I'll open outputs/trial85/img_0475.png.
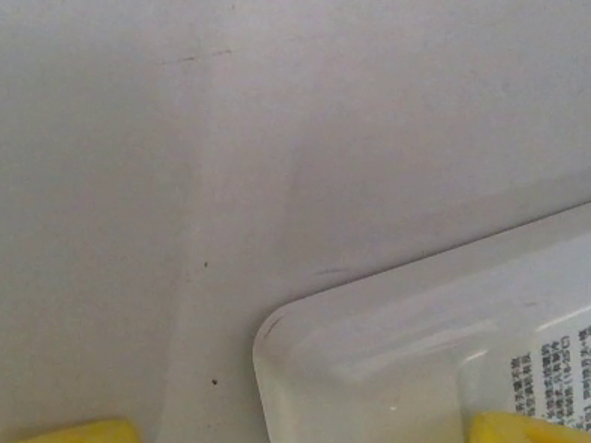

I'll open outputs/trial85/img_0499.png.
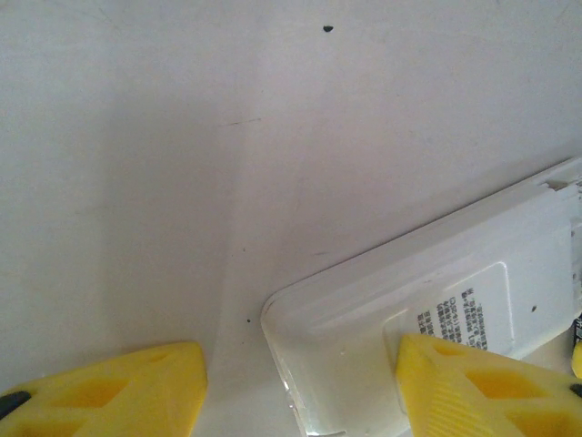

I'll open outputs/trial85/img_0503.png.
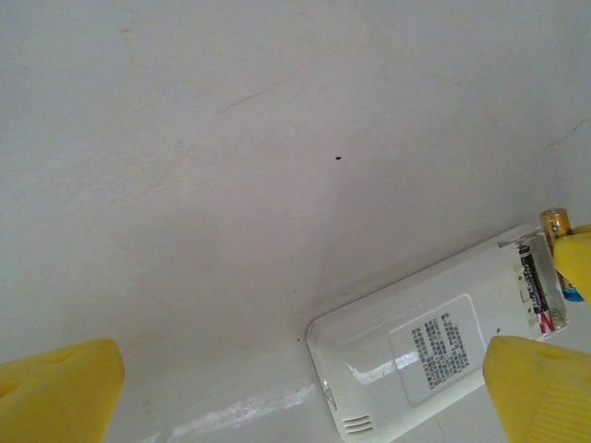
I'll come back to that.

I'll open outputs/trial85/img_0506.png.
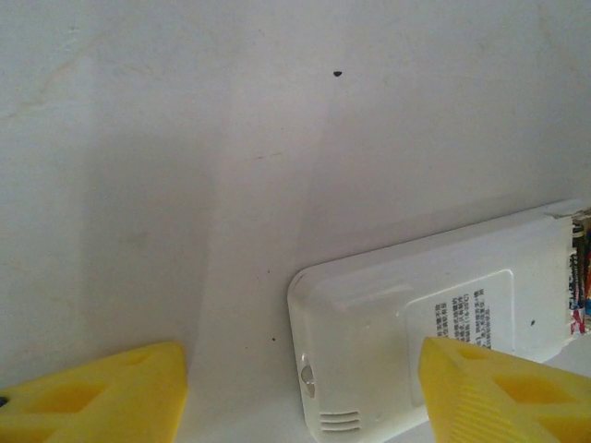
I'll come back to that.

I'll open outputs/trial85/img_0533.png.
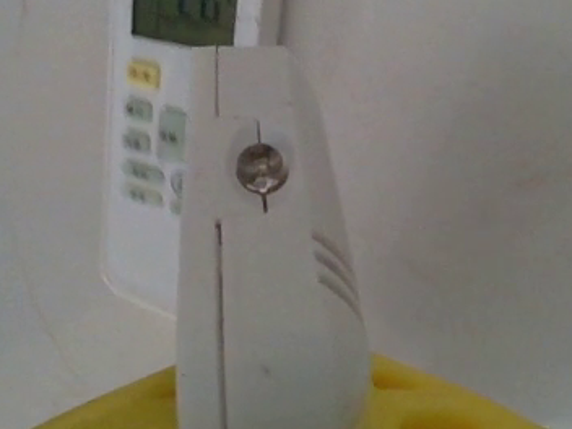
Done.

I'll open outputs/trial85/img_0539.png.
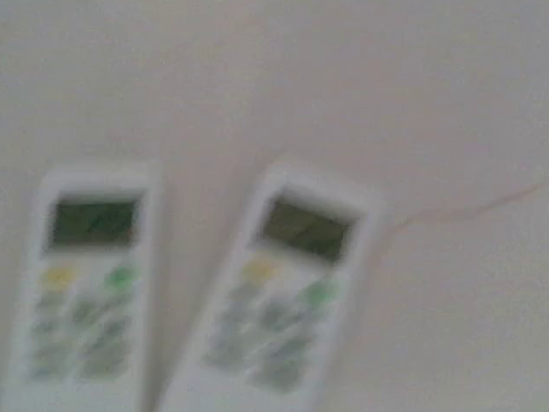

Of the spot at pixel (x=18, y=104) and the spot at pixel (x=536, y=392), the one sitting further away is the spot at pixel (x=18, y=104).
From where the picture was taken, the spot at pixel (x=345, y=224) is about 301 mm away.
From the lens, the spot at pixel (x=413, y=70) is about 343 mm away.
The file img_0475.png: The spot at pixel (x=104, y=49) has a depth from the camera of 78 mm.
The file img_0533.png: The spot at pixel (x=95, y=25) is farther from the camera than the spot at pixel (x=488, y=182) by 51 mm.
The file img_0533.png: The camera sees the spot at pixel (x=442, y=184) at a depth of 172 mm.
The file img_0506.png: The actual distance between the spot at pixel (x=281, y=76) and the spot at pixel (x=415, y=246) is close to 63 mm.
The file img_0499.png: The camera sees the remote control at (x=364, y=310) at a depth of 84 mm.
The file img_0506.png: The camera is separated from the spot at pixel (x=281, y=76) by 95 mm.
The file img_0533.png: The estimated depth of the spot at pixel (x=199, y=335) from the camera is 61 mm.
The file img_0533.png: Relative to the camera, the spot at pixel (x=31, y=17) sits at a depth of 231 mm.
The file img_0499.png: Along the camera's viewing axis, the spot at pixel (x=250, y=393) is 97 mm out.
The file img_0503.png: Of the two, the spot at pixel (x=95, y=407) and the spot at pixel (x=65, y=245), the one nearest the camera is the spot at pixel (x=95, y=407).
